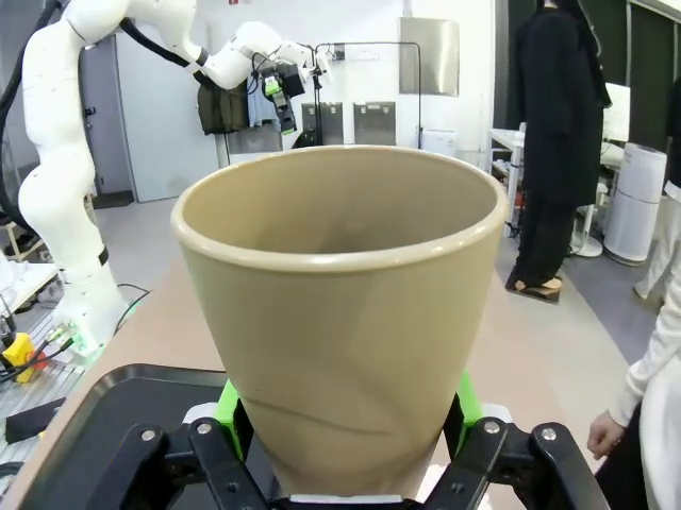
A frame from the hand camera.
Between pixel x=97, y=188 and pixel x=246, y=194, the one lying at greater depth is pixel x=97, y=188.
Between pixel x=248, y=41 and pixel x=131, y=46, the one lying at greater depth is pixel x=131, y=46.
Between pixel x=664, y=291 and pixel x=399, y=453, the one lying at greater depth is pixel x=664, y=291.
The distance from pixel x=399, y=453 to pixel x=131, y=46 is 4.53 m.
